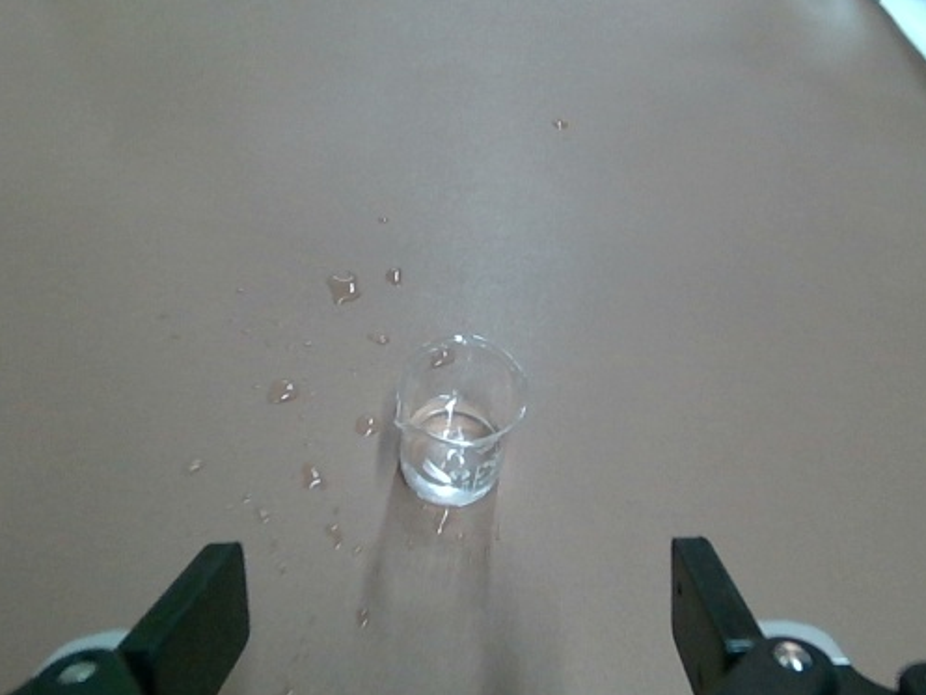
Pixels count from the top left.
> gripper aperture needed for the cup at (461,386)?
About 5.5 centimeters
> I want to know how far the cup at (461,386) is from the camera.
About 34.6 centimeters
